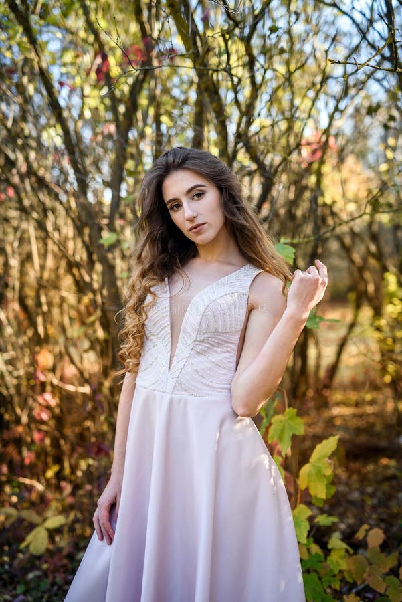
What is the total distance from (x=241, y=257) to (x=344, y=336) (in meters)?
3.27

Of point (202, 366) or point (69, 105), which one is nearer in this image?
point (202, 366)

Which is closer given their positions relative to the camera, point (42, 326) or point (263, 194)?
point (263, 194)

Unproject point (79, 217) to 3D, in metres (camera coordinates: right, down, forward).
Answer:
(-0.69, -0.48, 2.75)

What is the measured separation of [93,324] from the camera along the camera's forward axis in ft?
10.1

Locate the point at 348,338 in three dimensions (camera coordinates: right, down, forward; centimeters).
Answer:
(143, 37, 468)

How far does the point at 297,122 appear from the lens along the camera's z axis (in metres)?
2.83

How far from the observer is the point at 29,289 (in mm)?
3904

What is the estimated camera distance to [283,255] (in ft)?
6.59

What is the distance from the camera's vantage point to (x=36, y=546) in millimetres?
2518

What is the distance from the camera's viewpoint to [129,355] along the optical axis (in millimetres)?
1805

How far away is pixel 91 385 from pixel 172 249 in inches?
58.6

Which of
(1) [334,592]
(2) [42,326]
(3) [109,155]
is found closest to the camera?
(1) [334,592]

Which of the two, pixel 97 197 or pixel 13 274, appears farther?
pixel 13 274

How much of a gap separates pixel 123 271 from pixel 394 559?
2.05m

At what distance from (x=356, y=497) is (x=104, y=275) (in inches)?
96.0

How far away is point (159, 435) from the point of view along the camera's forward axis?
1.59 meters

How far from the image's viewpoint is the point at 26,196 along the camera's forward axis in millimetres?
2891

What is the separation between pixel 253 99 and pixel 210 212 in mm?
885

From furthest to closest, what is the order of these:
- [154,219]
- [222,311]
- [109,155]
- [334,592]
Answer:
[109,155], [334,592], [154,219], [222,311]

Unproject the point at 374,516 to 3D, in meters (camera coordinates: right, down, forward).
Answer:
(1.17, 1.45, 3.22)

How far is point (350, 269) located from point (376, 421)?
1.62 meters

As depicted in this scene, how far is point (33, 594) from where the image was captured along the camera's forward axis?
8.45ft
